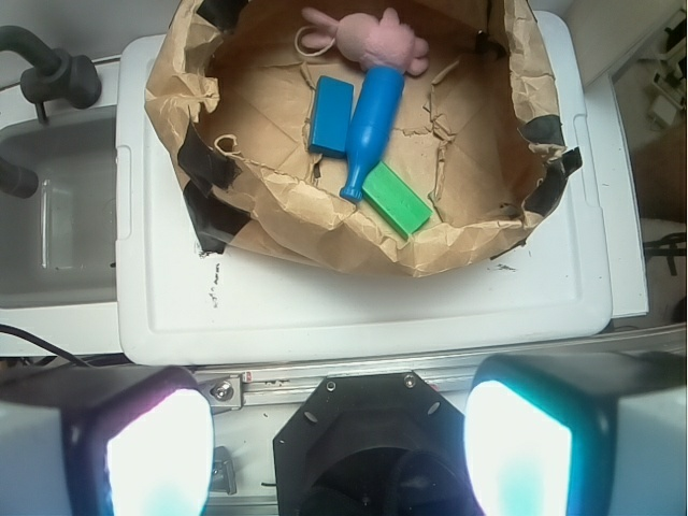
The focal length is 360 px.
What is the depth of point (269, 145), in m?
0.29
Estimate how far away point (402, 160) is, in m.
0.30
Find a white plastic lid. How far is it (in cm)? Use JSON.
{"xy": [355, 305], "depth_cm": 29.8}
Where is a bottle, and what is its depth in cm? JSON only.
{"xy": [371, 124], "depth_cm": 27.9}
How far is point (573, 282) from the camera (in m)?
0.30
